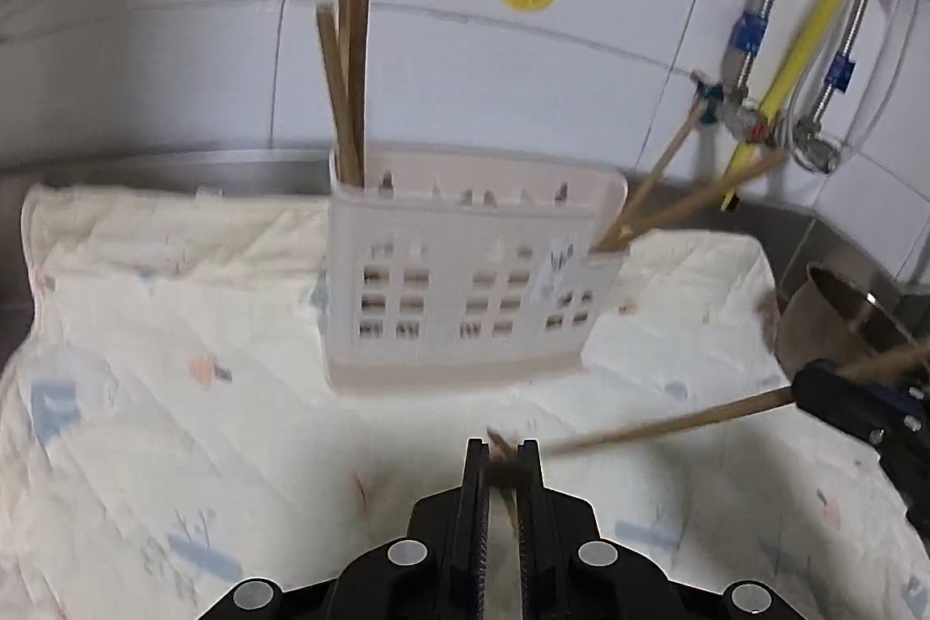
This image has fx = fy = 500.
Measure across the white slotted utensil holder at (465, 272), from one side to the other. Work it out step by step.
Physical size ~ 15.2 cm
Edge pixels: (470, 383), (479, 153)
Apparent size = sqrt((479 - 470)**2 + (383 - 153)**2) = 230 px
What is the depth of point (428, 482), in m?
0.28
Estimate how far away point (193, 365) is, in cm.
28.7
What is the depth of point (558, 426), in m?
0.34
